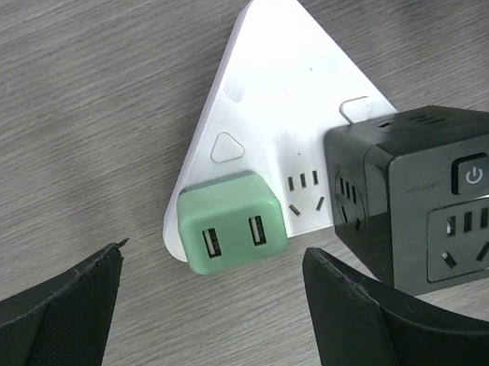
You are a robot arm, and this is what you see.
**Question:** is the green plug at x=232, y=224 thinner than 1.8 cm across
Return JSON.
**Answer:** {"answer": false}

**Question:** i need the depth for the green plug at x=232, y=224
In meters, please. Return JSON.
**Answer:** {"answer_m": 0.138}

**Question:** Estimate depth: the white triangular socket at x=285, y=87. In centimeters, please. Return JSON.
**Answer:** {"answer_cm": 16.7}

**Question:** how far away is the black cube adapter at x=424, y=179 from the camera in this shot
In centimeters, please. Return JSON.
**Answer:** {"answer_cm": 12.5}

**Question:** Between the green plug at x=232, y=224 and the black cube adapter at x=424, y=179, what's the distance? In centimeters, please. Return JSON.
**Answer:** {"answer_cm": 6.9}

